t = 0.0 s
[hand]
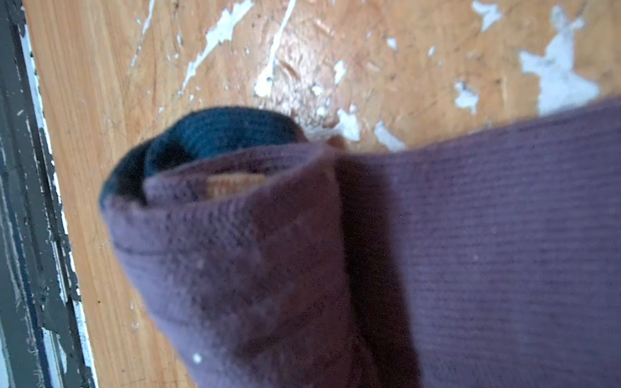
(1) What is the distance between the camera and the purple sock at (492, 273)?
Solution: 3.0 inches
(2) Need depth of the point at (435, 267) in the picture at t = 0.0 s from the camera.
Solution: 3.2 inches
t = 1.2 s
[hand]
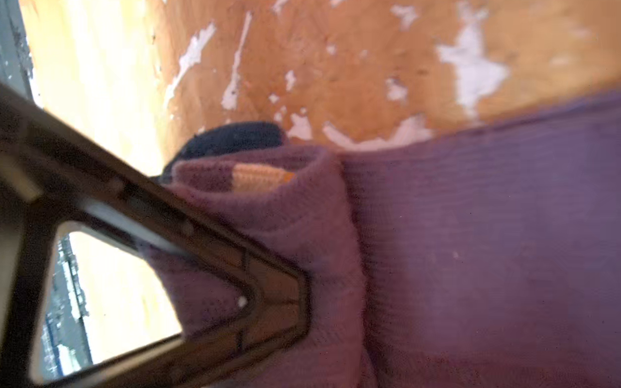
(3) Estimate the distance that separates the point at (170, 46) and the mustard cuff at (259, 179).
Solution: 3.3 inches
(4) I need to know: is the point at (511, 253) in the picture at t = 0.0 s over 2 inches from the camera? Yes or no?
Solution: Yes
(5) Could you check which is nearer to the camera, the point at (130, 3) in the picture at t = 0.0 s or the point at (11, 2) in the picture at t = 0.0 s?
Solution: The point at (130, 3) in the picture at t = 0.0 s
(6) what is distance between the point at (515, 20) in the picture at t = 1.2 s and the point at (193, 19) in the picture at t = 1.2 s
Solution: 4.0 inches
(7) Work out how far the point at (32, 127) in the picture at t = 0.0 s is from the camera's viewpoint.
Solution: 7.3 inches
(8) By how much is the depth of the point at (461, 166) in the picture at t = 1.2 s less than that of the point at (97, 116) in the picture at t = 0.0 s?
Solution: 2.7 inches
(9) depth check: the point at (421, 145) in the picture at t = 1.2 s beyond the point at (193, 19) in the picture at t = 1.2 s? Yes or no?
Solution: No
